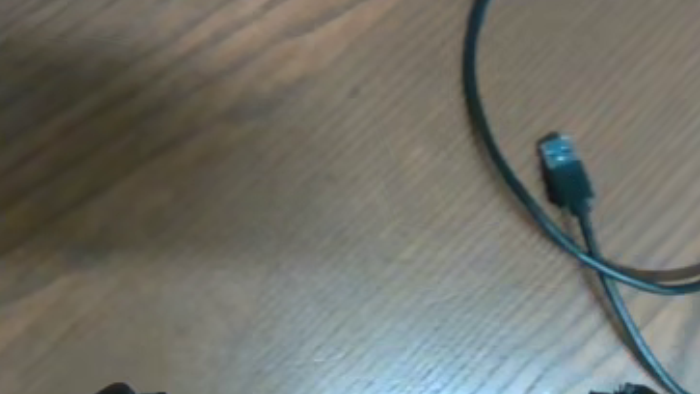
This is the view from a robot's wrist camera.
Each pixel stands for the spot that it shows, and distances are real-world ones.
The estimated distance from the spot at pixel column 70, row 205 to the spot at pixel column 417, row 226 is 0.135 meters.
The image puts the spot at pixel column 454, row 313 at a depth of 0.254 meters.
The image puts the spot at pixel column 70, row 205 at a depth of 0.243 meters.
